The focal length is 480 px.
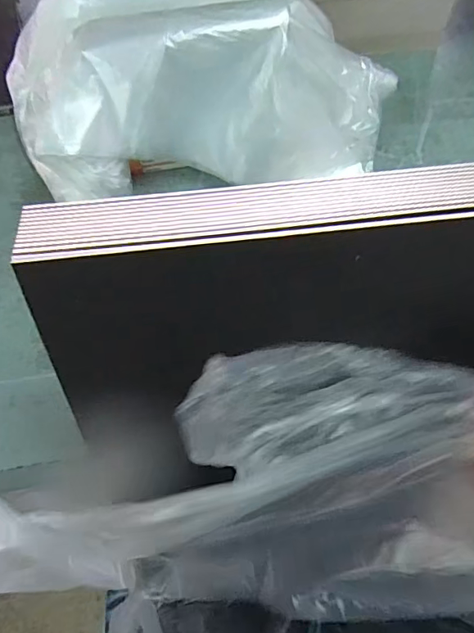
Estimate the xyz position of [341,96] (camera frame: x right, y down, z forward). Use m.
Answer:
(0.086, -0.182, 0.409)

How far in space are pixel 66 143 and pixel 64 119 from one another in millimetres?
17

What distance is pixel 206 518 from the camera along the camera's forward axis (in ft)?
0.92

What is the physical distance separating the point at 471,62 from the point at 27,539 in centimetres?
59.2

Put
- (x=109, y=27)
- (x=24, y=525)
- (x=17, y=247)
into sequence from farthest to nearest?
1. (x=109, y=27)
2. (x=24, y=525)
3. (x=17, y=247)

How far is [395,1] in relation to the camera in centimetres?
49.6

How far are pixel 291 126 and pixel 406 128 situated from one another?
13.7 centimetres

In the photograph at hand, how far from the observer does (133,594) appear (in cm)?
37.7

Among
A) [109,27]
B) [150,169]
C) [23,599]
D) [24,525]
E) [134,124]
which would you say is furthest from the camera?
[23,599]

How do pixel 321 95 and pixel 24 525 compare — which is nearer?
pixel 24 525

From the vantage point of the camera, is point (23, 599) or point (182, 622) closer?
point (182, 622)

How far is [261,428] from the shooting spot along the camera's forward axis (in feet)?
0.79

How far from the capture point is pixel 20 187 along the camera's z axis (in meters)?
0.45

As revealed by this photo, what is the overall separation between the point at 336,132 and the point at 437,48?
199mm

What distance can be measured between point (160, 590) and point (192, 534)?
0.13m

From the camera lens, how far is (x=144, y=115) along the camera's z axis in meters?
0.39

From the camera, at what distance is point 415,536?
0.25 meters

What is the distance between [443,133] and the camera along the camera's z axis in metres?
0.47

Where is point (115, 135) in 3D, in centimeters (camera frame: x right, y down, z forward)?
(-9.6, -14.3, 38.6)

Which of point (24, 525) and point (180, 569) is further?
point (180, 569)

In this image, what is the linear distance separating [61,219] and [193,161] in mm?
224

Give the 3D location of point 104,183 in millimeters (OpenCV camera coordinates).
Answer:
(-110, -110, 401)

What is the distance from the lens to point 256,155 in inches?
16.34
